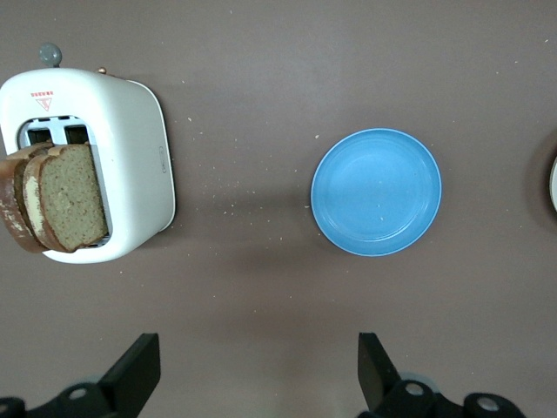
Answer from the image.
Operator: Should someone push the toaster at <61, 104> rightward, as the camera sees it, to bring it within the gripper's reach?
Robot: yes
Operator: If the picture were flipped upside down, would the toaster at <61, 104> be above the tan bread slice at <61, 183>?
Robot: no
